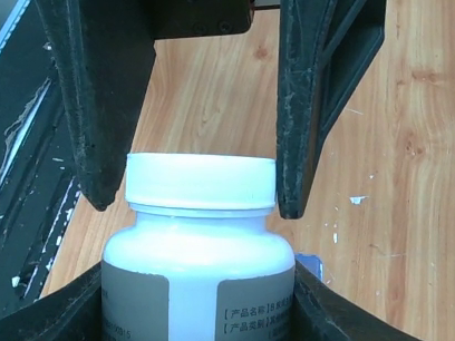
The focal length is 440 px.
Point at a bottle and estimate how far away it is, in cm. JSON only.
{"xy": [197, 278], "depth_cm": 9.1}
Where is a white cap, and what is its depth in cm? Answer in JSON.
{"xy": [166, 181], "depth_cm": 9.6}
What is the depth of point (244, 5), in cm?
15.4
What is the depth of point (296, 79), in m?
0.102
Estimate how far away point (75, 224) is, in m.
0.341
